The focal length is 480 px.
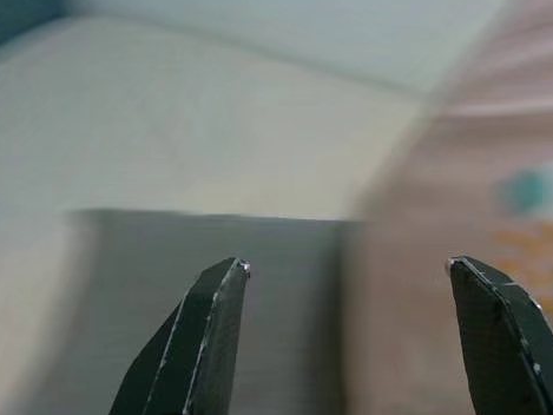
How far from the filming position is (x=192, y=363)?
0.07 m

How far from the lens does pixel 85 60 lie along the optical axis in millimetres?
935

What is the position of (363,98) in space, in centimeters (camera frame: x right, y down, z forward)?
(16.8, -21.1, 91.6)

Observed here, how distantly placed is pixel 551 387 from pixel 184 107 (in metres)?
0.85

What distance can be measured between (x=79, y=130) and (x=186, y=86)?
20.0cm

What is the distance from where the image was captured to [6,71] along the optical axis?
0.91 m

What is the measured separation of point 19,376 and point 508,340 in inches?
20.65

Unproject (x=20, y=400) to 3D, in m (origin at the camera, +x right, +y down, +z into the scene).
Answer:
(-0.238, 0.180, 0.468)

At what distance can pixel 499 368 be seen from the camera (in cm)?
7.9

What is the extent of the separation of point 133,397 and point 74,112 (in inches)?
34.36

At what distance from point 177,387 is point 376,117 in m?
0.86

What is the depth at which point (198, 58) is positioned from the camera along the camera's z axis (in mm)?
960

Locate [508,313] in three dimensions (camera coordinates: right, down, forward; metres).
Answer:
(0.040, 0.018, 0.079)

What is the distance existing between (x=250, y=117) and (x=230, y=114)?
35 mm

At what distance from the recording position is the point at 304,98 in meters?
0.90

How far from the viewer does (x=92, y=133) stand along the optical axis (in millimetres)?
835

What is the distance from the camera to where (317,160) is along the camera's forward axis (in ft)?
2.63

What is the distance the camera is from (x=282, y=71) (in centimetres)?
95.4
